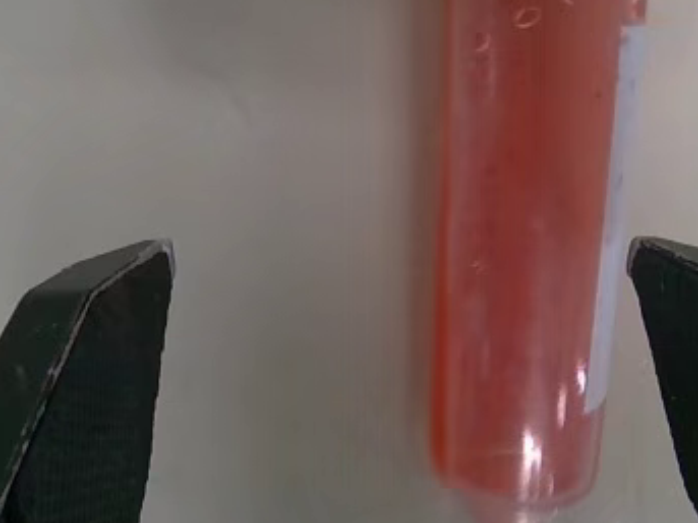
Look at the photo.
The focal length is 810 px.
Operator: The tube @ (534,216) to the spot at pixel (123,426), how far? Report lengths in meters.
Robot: 0.063 m
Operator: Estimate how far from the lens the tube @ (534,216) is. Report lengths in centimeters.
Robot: 11.3 cm
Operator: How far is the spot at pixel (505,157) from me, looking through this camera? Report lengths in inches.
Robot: 4.4 in
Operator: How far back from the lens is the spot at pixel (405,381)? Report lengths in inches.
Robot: 5.6 in
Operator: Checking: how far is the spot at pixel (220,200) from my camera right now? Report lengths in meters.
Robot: 0.130 m
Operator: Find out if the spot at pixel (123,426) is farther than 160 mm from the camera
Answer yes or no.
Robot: no
